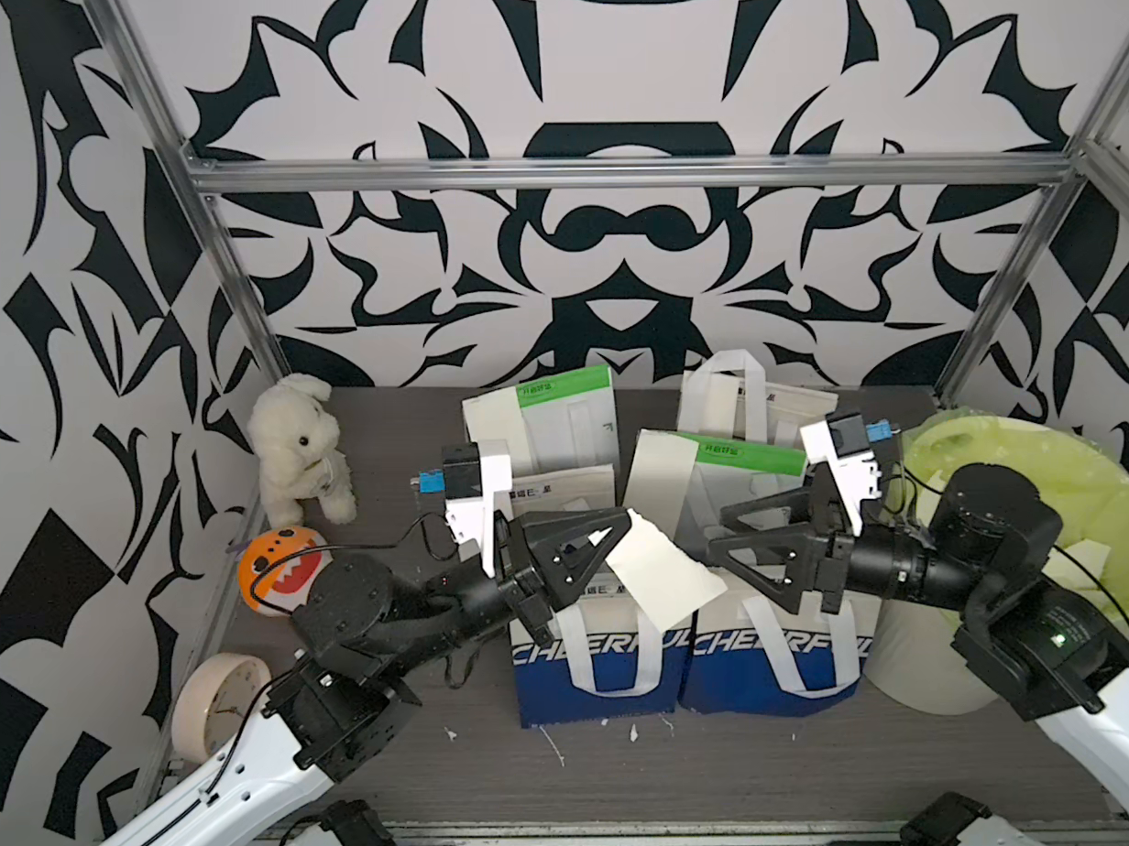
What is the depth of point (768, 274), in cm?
111.7
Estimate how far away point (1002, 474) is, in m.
0.471
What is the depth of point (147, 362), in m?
0.896
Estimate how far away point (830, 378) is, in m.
1.279
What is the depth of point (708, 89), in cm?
89.5
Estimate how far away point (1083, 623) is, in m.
0.466
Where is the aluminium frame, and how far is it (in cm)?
(192, 173), 94.4 cm
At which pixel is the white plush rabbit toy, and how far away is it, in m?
(297, 435), 0.928 m
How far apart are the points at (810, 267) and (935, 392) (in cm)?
37.9
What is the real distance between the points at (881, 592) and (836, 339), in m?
0.788
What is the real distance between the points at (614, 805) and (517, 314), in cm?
75.5
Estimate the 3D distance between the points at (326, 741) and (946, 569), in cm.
45.3
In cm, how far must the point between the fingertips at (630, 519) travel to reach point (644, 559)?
3.5
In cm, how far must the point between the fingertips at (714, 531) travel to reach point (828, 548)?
9.4
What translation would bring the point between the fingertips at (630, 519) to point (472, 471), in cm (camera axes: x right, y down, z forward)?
-10.8, -3.7, -5.9
